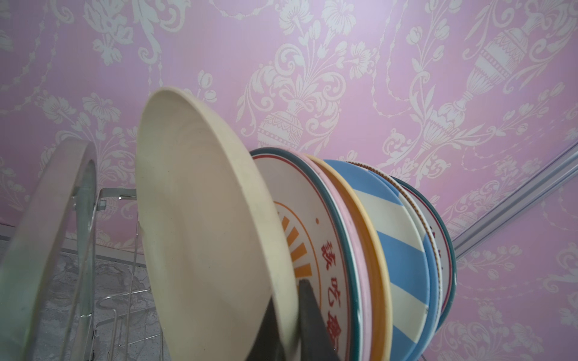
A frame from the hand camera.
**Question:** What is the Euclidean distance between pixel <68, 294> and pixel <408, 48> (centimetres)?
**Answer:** 71.4 cm

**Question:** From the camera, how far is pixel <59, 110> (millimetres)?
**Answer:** 322 mm

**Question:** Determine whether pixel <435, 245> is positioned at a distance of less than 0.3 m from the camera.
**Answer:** yes

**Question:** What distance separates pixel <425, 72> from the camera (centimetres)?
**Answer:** 34.5 cm

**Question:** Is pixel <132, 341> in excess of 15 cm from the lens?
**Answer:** yes

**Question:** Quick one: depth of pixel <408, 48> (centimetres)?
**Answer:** 32.4 cm

